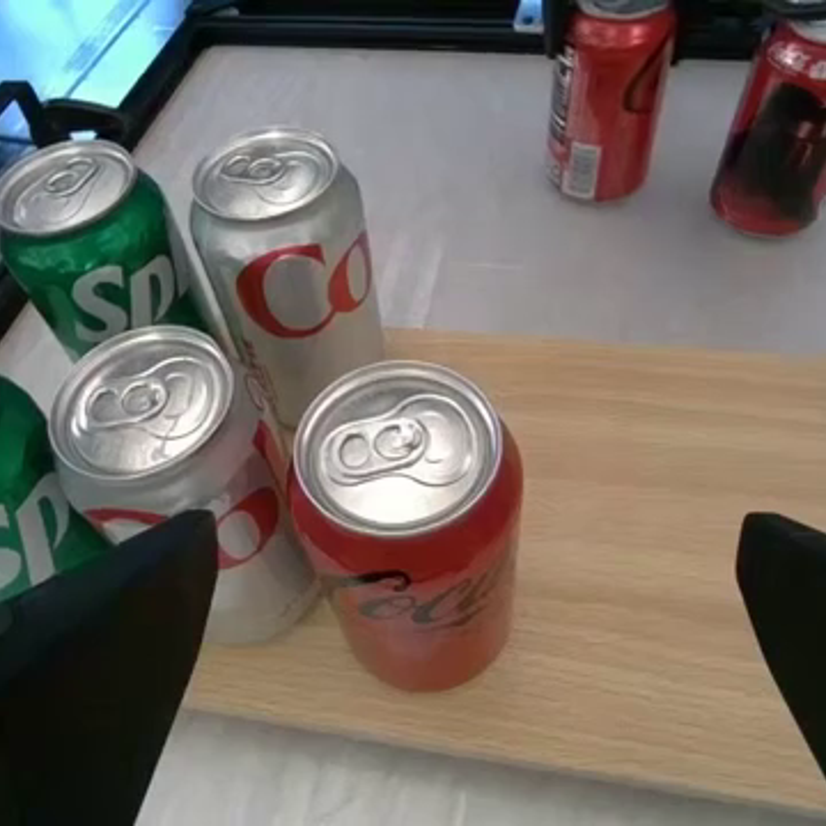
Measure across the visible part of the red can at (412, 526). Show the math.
Actual size ≈ 5.7 cm
Endpoints: (297, 526), (517, 526)
Size in the image = 517 − 297 = 220 px
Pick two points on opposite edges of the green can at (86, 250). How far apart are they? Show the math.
Actual size ≈ 6.2 cm
Endpoints: (12, 273), (173, 225)
Size in the image = √((173 − 12)² + (273 − 225)²) = 168 px
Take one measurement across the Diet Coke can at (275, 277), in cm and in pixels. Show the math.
Actual size ≈ 6.0 cm
Endpoints: (220, 299), (367, 241)
Size in the image = √((367 − 220)² + (299 − 241)²) = 158 px
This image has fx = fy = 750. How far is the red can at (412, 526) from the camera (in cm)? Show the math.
Distance = focal length × actual size ÷ size in the image = 750 × 5.7 ÷ 220 = 19.4 cm
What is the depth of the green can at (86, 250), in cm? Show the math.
Distance = focal length × actual size ÷ size in the image = 750 × 6.2 ÷ 168 = 27.7 cm
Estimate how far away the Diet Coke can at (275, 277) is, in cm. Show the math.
Distance = focal length × actual size ÷ size in the image = 750 × 6.0 ÷ 158 = 28.5 cm
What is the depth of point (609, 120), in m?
0.44
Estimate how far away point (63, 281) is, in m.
0.27
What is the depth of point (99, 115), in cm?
58.6
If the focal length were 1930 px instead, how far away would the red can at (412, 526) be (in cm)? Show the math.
Distance = focal length × actual size ÷ size in the image = 1930 × 5.7 ÷ 220 = 50.0 cm
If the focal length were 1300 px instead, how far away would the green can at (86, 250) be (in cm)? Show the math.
Distance = focal length × actual size ÷ size in the image = 1300 × 6.2 ÷ 168 = 48.0 cm
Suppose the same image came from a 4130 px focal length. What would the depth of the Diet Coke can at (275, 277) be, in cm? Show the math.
Distance = focal length × actual size ÷ size in the image = 4130 × 6.0 ÷ 158 = 156.8 cm
